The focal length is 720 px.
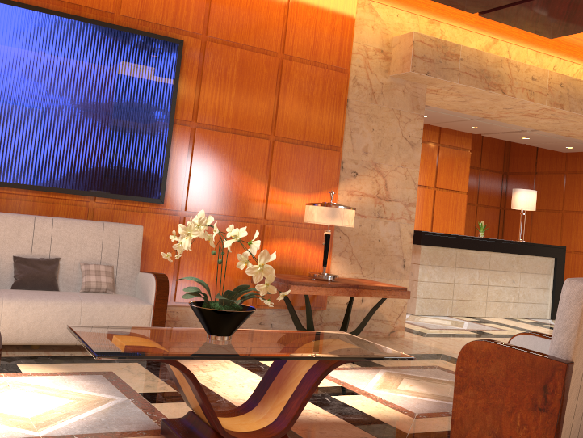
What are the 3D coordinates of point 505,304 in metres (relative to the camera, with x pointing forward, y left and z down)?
(10.65, -3.17, 1.26)

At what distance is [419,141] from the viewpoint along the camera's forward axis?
7721 mm

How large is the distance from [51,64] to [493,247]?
273 inches

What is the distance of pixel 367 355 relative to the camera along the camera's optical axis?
3504mm

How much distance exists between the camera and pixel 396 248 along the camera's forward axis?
7635 millimetres

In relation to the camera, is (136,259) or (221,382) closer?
(221,382)

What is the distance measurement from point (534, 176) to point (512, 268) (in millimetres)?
5169

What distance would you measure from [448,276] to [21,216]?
20.7 ft

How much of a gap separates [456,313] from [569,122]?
3075mm

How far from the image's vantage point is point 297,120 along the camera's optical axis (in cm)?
692

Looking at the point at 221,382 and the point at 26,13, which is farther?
the point at 26,13

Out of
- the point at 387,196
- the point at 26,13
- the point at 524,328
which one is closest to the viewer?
the point at 26,13

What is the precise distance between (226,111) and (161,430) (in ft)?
11.6

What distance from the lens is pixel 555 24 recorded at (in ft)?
22.4

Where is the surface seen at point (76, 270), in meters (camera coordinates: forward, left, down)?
(5.65, 1.66, 0.39)

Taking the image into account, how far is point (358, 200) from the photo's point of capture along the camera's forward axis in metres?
7.37

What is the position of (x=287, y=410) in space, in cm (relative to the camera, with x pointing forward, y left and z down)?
(352, 2, 91)

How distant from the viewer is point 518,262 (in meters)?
10.8

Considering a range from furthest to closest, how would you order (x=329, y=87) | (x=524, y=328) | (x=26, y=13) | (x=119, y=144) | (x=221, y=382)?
(x=524, y=328) → (x=329, y=87) → (x=119, y=144) → (x=26, y=13) → (x=221, y=382)

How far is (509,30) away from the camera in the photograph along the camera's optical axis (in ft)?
27.2

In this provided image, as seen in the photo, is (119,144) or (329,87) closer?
(119,144)

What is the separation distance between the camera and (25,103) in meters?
5.66

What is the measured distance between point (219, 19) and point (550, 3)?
301 cm
